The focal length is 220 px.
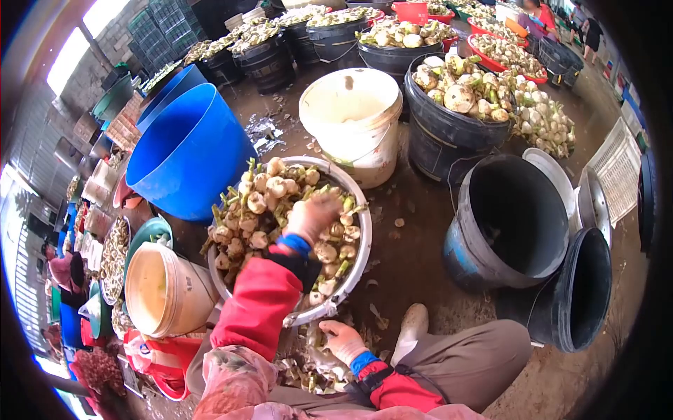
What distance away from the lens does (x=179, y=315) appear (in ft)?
1.428

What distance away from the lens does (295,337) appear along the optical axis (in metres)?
0.651

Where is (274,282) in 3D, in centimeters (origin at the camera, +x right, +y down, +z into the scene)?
(-7.8, 11.5, 29.6)

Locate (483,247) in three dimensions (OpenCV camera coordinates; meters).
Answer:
(0.296, 0.081, 0.326)

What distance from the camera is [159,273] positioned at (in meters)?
0.526

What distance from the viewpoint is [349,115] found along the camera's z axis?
75.3 cm

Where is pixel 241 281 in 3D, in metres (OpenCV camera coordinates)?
(-0.137, 0.121, 0.306)

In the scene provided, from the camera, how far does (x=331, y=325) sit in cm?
43.4

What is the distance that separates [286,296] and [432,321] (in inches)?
21.19

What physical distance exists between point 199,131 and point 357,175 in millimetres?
578

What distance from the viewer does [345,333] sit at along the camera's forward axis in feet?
1.293

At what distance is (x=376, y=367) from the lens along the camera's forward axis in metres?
0.318

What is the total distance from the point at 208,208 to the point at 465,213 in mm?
829

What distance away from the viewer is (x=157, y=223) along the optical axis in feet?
2.898

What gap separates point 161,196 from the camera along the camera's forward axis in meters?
0.651

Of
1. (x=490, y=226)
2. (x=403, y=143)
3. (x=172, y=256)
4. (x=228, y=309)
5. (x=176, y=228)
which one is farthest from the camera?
(x=176, y=228)

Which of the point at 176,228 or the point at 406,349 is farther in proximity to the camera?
the point at 176,228

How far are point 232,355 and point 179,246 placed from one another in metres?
1.008

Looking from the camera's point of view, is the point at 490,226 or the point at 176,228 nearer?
the point at 490,226

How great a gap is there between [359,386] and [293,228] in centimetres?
34.5

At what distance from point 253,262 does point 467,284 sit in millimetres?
641

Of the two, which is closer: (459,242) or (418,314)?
(459,242)

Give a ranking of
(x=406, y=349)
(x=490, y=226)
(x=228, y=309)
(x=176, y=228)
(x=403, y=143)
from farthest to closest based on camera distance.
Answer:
(x=176, y=228) > (x=403, y=143) > (x=490, y=226) > (x=406, y=349) > (x=228, y=309)
